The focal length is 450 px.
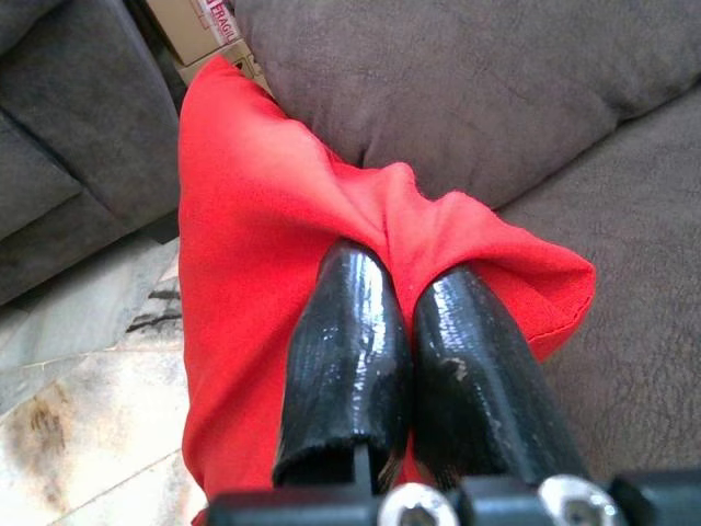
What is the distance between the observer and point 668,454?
17.2cm

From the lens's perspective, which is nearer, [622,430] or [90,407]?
[622,430]

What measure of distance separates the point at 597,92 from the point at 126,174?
2.471 feet

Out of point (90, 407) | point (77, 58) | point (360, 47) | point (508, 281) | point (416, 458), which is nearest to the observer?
point (416, 458)

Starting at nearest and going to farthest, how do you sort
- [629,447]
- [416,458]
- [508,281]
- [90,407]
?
[416,458], [508,281], [629,447], [90,407]

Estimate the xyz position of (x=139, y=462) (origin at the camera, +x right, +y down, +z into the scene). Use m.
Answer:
(-0.323, 0.315, 0.673)

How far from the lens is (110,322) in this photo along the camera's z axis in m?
0.85

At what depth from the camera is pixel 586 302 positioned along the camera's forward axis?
96 millimetres

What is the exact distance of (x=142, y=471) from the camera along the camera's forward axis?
66.3 centimetres

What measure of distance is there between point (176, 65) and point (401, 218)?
0.96m

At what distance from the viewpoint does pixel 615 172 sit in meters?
0.23

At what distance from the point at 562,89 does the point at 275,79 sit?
15.7cm

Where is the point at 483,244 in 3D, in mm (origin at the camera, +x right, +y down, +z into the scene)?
(22, -2, 75)

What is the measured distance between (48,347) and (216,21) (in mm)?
710

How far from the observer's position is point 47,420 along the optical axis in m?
0.77

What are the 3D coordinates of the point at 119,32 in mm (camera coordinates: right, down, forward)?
(-331, -321, 633)

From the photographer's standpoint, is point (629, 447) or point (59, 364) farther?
point (59, 364)

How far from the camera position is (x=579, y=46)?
226 millimetres

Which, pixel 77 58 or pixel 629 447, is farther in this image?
pixel 77 58

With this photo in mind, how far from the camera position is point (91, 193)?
775 millimetres

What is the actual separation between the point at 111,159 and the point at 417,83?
2.256 ft

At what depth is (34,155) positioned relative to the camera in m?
0.68

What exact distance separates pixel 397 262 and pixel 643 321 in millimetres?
172
